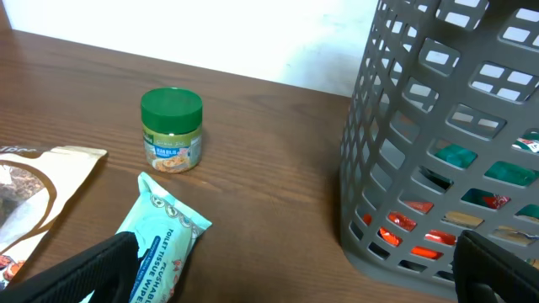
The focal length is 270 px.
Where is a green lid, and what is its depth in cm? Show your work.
Pixel: (173, 130)
Edge pixels: (141, 111), (201, 111)
Apparent size = 201 − 141 = 60 px
Real size ≈ 6.1 cm
Distance = focal length × real size / apparent size = 270 × 6.1 / 60 = 27.4 cm
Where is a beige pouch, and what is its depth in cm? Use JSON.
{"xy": [34, 194], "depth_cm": 25.2}
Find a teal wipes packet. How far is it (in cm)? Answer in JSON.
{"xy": [164, 244], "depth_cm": 21.3}
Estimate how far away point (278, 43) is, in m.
0.560
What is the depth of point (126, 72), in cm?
51.3
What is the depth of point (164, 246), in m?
0.212
